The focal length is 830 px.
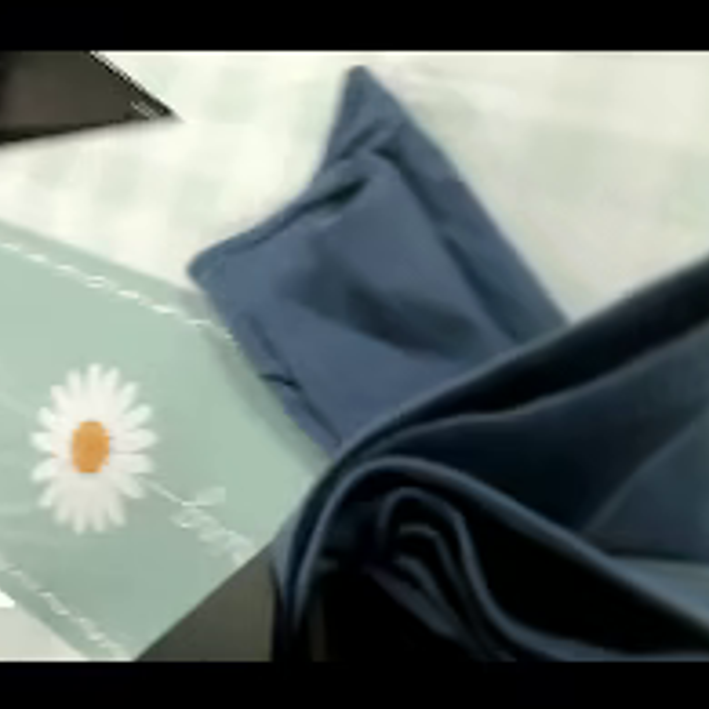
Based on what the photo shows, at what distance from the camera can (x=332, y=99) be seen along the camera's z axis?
1.766ft

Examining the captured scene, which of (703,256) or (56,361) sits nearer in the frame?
(703,256)

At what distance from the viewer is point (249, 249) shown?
1.793ft

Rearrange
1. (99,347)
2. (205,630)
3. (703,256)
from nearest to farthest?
(205,630) < (703,256) < (99,347)

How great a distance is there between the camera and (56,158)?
651mm

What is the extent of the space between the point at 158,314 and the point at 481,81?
0.26 m

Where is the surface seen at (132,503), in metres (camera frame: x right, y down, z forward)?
(-0.155, 0.104, 0.567)

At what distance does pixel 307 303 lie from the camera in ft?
1.69

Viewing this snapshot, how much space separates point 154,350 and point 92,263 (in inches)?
3.76

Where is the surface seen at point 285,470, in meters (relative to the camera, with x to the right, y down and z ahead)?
(-0.043, 0.072, 0.512)

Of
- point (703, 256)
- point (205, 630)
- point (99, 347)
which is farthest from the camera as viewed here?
point (99, 347)

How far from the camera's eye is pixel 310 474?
50.3cm

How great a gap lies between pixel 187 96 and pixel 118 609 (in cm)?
36.6

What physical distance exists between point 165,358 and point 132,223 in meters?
0.11

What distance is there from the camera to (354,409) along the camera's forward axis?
482 mm

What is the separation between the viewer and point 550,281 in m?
0.46

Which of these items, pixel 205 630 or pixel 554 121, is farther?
pixel 554 121

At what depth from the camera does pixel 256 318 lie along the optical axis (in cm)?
53.1

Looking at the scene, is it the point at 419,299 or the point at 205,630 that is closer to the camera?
the point at 205,630

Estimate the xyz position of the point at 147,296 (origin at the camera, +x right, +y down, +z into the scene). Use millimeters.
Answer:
(-148, -42, 587)

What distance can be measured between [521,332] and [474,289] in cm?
3.9

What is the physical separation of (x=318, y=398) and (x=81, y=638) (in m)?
0.26

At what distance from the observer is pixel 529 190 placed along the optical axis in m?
0.47
